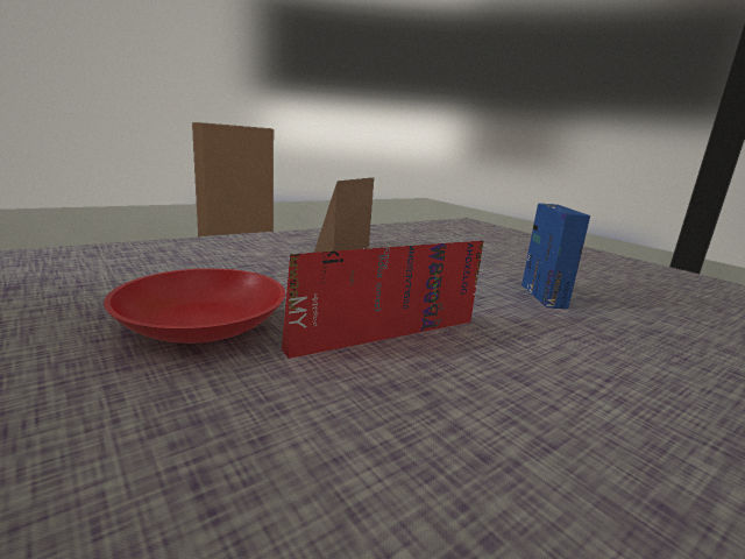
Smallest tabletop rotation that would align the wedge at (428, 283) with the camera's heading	58°
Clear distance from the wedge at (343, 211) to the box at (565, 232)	175 mm
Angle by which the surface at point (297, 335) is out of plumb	0°
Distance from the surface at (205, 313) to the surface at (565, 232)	265 mm
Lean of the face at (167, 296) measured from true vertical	51°
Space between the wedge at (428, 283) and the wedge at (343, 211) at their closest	155 mm
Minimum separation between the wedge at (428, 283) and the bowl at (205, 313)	12 mm
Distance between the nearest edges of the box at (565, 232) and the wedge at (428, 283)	80 mm
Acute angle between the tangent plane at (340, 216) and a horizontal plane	90°
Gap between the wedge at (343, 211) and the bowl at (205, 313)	126 mm
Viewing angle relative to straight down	72°
